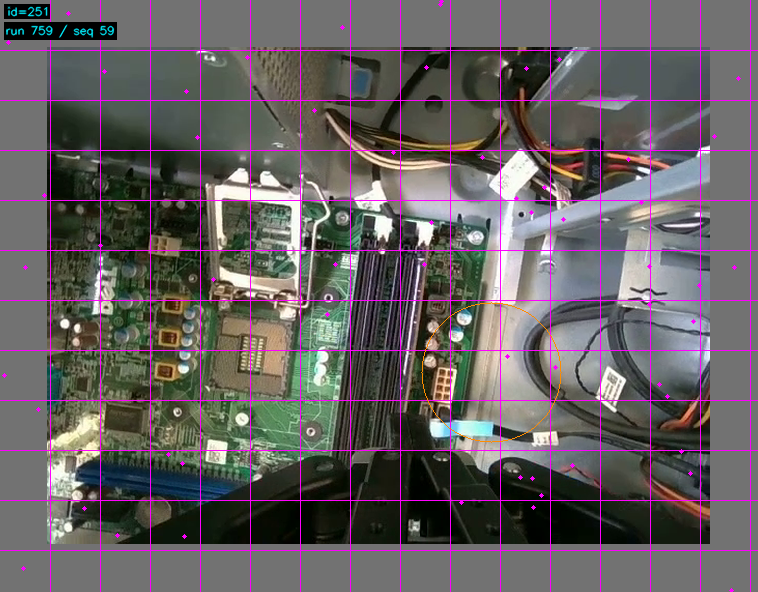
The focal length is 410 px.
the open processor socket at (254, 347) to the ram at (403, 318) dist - 3.3 inches
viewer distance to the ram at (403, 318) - 8.5 inches
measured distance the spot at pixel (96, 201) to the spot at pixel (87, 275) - 1.6 inches
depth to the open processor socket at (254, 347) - 8.8 inches
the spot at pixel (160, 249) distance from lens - 8.3 inches
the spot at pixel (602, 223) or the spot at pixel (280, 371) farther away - the spot at pixel (280, 371)
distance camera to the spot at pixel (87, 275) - 8.7 inches
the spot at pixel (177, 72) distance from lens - 4.0 inches
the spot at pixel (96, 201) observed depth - 8.6 inches
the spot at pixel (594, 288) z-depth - 9.2 inches
